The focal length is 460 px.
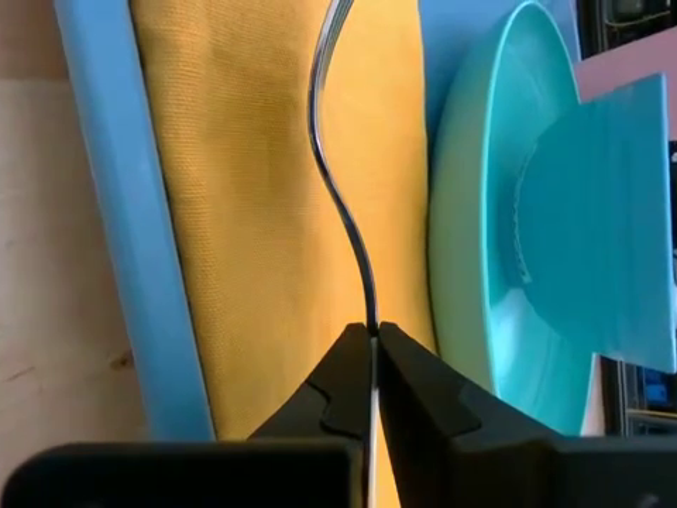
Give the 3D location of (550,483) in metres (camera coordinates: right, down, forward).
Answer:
(0.017, 0.018, 0.037)

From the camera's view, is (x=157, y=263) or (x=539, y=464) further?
(x=157, y=263)

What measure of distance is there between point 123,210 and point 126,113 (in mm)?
16

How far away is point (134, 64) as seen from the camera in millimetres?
76

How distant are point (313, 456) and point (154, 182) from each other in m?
0.06

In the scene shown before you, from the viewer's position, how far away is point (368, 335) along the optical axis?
99mm

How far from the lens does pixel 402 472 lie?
0.08 m

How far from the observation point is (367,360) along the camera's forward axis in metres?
0.08

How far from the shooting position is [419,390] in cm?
7.2

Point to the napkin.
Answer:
(250,212)

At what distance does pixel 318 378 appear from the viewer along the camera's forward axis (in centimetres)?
7.6

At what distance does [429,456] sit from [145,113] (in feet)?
0.24

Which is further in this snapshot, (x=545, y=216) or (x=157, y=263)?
(x=545, y=216)

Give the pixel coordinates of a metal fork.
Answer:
[357,242]

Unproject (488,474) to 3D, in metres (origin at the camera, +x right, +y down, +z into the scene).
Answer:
(0.016, 0.023, 0.047)

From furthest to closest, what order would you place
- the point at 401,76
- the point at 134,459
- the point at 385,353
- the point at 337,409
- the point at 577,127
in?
the point at 577,127, the point at 401,76, the point at 385,353, the point at 337,409, the point at 134,459

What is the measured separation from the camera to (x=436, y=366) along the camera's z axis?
0.265 ft

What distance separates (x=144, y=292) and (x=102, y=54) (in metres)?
0.04

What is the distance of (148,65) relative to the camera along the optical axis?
3.15 inches
